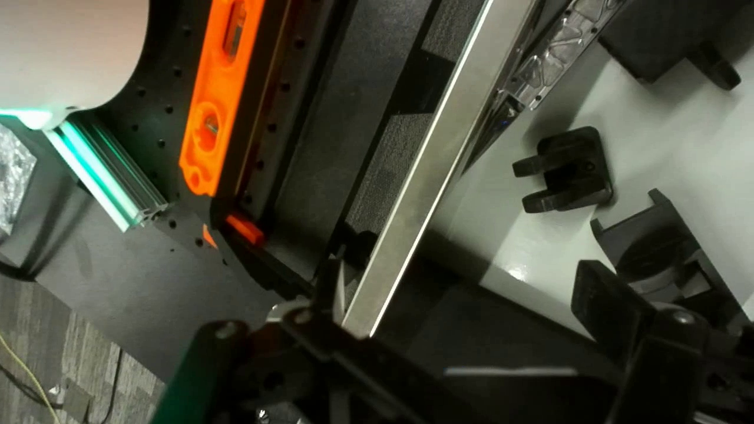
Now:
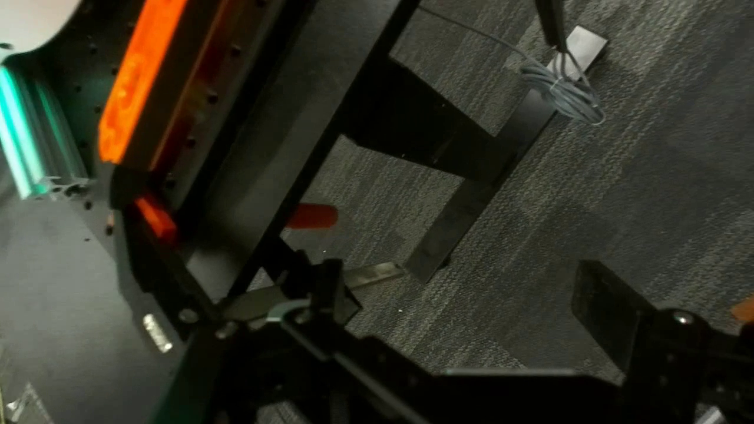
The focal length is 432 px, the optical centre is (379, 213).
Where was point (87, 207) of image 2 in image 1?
[172, 226]
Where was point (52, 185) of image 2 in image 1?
[143, 216]
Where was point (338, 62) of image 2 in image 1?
[374, 84]
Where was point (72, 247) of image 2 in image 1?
[157, 258]
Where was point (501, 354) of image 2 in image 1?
hidden
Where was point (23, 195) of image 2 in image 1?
[123, 229]
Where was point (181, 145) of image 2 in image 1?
[252, 168]
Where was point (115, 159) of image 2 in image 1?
[211, 193]
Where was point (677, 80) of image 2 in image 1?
out of view
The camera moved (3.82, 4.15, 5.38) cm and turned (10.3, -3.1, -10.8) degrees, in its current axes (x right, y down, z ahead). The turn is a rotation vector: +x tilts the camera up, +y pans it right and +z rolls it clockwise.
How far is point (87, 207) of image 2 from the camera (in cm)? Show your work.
Match in image 1: (172, 226)
Lens distortion: small
Without the rotation = (172, 226) rotated by (-10.3, 3.1, 10.8) degrees = (191, 266)
Shift in x = 191 − 87 = 104 px
Pixels from centre = 191 − 379 = -188 px
Depth = (focal length × move right − pixels from centre × move ahead) / shift = (432 × 3.82 − (-188) × 5.38) / 104 = (1650.24 − (-1011.44)) / 104 = 2661.68 / 104 = 25.6 cm
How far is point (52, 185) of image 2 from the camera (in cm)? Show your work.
Match in image 1: (143, 216)
Lens distortion: small
Without the rotation = (143, 216) rotated by (-10.3, 3.1, 10.8) degrees = (167, 251)
Shift in x = 167 − 52 = 115 px
Pixels from centre = 167 − 379 = -212 px
Depth = (focal length × move right − pixels from centre × move ahead) / shift = (432 × 3.82 − (-212) × 5.38) / 115 = (1650.24 − (-1140.56)) / 115 = 2790.8 / 115 = 24.3 cm
